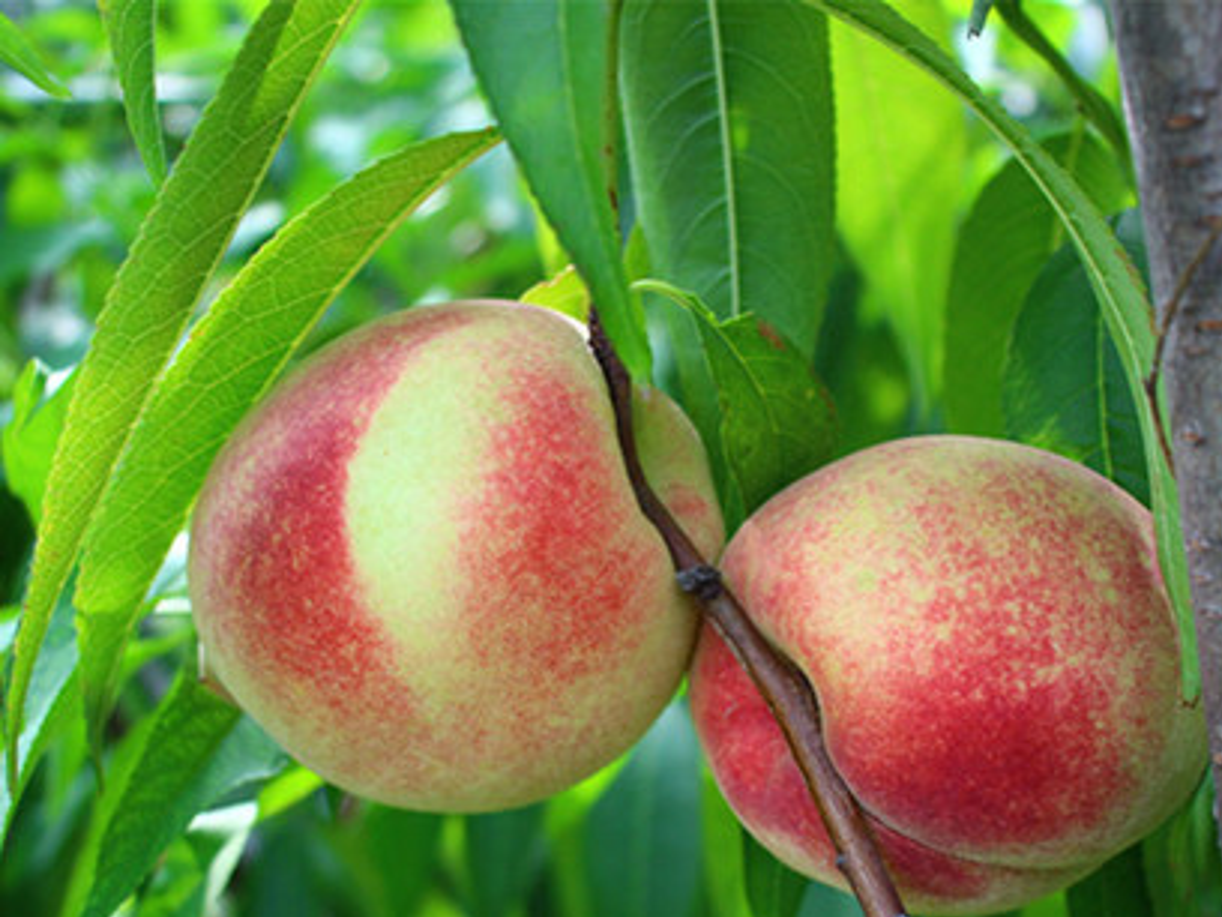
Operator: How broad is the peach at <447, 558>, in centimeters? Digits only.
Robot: 7
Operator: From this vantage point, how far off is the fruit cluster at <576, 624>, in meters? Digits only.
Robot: 0.34
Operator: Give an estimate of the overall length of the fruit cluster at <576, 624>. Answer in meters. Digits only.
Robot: 0.14
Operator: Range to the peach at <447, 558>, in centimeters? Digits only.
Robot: 33
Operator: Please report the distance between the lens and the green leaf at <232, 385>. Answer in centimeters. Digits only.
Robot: 35
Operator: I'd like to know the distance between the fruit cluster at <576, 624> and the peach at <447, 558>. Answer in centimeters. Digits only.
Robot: 2
